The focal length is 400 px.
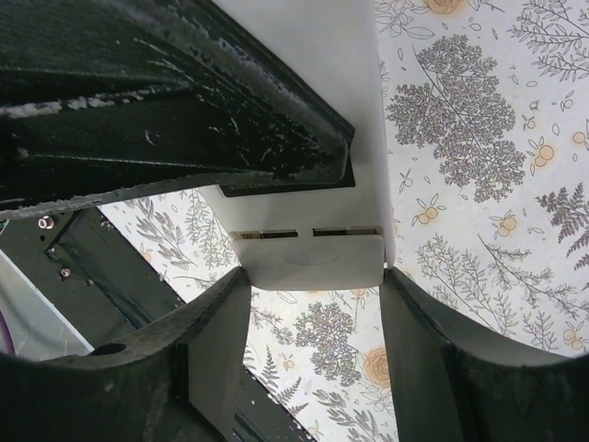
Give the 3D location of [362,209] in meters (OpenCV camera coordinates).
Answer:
(0.019, -0.003, 0.113)

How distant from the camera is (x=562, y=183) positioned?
290 millimetres

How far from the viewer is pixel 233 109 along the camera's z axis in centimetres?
7.7

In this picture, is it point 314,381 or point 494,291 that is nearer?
point 494,291

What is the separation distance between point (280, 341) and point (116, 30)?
0.341 metres

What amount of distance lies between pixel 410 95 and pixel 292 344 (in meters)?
0.243

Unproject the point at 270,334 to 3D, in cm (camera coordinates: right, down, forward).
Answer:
(-2.3, 10.8, 37.7)

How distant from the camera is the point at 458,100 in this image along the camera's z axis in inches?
11.81

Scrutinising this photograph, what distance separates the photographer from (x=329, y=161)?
8.6cm

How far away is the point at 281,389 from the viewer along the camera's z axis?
0.385 metres

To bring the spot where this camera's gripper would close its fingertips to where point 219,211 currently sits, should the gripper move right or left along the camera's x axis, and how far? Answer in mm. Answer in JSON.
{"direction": "left", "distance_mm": 30}

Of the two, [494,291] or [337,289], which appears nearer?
[337,289]

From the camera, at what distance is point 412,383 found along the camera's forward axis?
88mm

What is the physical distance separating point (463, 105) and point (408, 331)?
10.15 inches

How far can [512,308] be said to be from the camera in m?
0.316

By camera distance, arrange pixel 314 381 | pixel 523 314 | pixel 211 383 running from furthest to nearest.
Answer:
pixel 314 381 → pixel 523 314 → pixel 211 383

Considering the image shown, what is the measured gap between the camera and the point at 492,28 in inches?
11.23

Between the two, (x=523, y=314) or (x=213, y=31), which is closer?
(x=213, y=31)

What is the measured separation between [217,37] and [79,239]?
1.324 ft

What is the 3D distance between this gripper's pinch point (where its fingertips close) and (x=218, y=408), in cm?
6.6

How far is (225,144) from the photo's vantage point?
84 mm

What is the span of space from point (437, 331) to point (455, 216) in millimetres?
256

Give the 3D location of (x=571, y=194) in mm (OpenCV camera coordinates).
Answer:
(212, -20, 290)

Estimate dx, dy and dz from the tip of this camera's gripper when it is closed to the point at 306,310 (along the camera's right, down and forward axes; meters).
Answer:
(0.003, 0.062, 0.215)

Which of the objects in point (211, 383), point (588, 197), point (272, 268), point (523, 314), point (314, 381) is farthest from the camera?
point (314, 381)

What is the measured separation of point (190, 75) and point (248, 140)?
1.7cm

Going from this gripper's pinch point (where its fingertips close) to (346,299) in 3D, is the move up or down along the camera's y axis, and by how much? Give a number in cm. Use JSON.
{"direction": "down", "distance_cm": 5.0}
